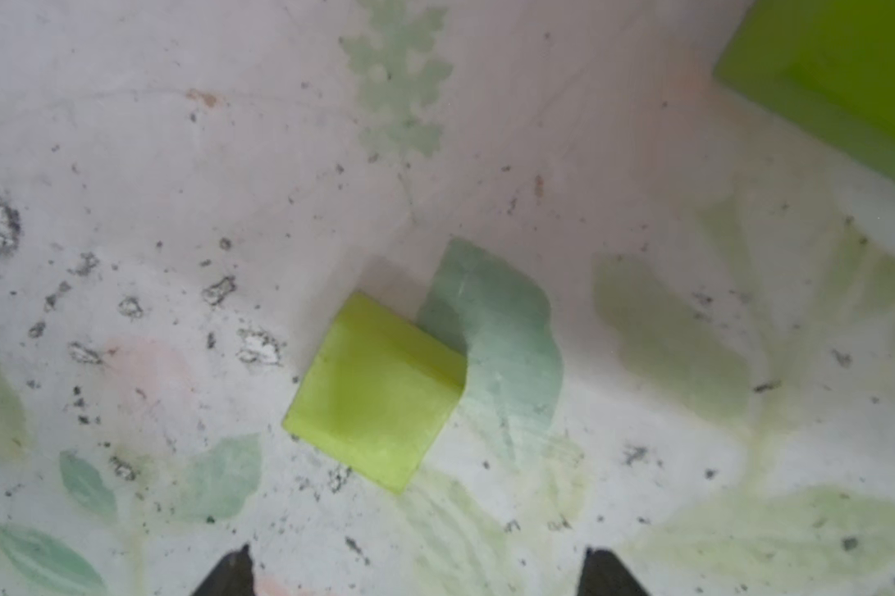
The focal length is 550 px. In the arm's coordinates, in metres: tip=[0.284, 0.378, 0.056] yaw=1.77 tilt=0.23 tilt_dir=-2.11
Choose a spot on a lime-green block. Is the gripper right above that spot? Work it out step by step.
Lime-green block: pixel (380, 391)
Going straight down, the gripper lands at: (441, 436)
Gap right in the image ≈ -0.010 m
Gap up in the image ≈ 0.019 m
Image right, in the arm's axes = (cos(yaw), sin(yaw)) = (cos(1.77), sin(1.77)) = (-0.198, 0.980)
Image up, in the arm's axes = (-sin(yaw), cos(yaw)) = (-0.980, -0.198)
Move = gap right × image right + gap up × image up = -0.010 × (-0.198, 0.980) + 0.019 × (-0.980, -0.198) = (-0.017, -0.014) m
Goal = tip + move = (0.284, 0.378) + (-0.017, -0.014) = (0.267, 0.364) m
Length of the move = √((-0.017)² + (-0.014)²) = 0.022 m
Lined up (within 0.02 m)? 0.022 ≥ 0.02, so no
